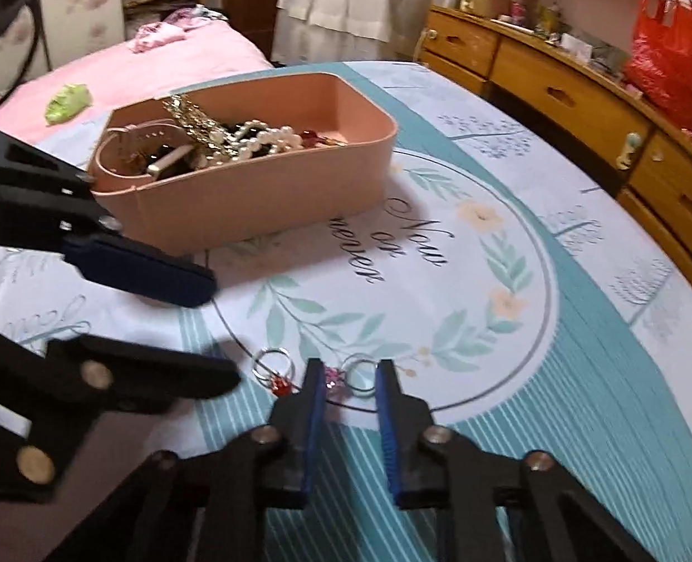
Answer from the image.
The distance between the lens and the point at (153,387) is 78 mm.
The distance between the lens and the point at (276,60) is 2062 mm.
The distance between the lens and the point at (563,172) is 265 mm.
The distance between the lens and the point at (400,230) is 189 mm.
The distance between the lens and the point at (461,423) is 122 mm.
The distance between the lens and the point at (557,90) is 610 mm.
